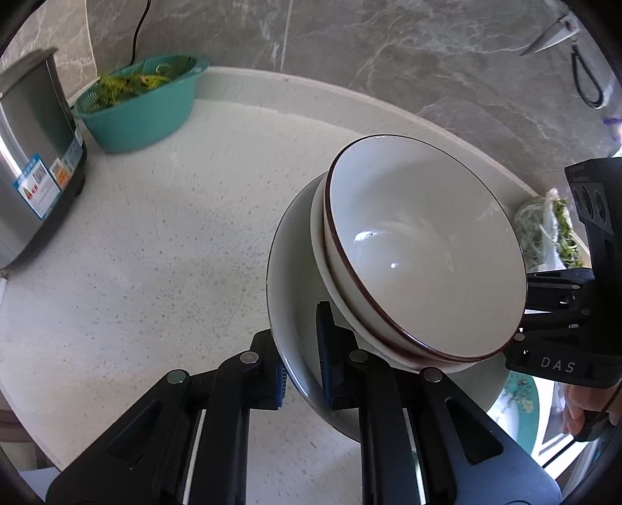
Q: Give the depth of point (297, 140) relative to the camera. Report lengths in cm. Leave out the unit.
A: 26.0
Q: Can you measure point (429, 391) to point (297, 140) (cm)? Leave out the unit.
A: 27.1
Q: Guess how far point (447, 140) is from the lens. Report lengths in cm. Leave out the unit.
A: 25.8
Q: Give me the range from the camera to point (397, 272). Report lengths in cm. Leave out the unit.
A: 14.2
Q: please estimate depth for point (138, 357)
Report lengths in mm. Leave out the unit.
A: 133
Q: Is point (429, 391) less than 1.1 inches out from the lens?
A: no
